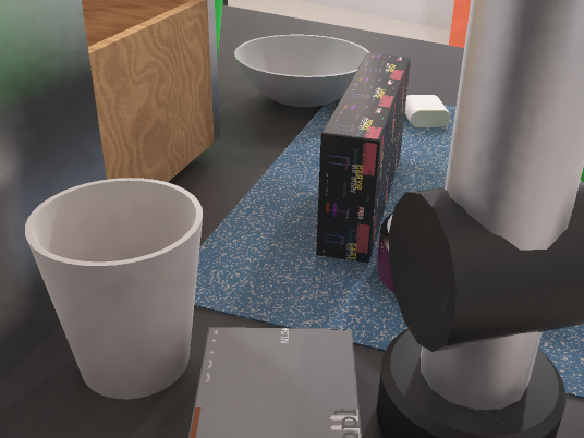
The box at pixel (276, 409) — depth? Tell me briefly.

Maybe 30.3cm.

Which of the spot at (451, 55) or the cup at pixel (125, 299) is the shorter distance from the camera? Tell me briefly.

The cup at pixel (125, 299), it seems.

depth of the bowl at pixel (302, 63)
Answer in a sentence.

I'd say 74.4cm.

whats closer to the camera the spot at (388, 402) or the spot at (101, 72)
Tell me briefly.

The spot at (388, 402), by the look of it.

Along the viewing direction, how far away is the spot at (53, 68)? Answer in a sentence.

I'd say 34.6cm.

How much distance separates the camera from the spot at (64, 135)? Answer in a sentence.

It's roughly 36.4cm from the lens.

